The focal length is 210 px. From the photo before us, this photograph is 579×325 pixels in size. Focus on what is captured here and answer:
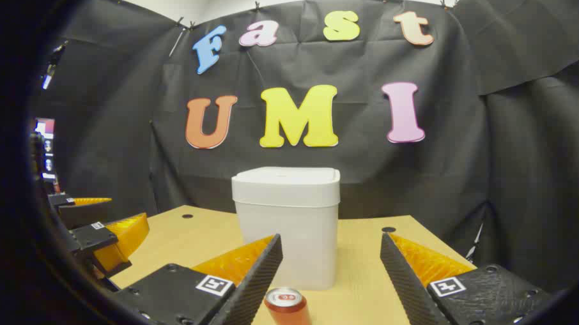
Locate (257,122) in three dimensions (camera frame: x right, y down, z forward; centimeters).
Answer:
(-15.7, -20.7, 93.8)

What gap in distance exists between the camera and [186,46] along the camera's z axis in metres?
1.063

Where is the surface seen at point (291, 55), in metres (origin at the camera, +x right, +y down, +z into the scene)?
(-0.020, -0.613, 0.908)

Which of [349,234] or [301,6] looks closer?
[349,234]

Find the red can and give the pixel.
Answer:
(287, 308)

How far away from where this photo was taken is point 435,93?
667 mm

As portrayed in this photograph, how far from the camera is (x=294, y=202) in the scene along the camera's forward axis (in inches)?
13.55

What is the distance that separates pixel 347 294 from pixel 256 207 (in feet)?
0.974

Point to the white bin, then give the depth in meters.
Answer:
(286, 225), 0.355 meters

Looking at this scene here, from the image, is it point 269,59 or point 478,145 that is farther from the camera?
point 269,59

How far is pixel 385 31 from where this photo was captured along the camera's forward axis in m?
0.742

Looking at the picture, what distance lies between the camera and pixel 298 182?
0.340 meters

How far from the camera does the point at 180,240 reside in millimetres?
616

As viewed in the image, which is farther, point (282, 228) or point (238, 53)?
point (238, 53)

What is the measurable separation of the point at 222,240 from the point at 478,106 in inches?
48.24

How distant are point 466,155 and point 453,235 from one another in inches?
17.57

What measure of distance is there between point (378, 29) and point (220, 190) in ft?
4.036

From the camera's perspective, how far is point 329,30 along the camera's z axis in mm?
850

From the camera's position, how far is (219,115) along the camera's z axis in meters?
0.974
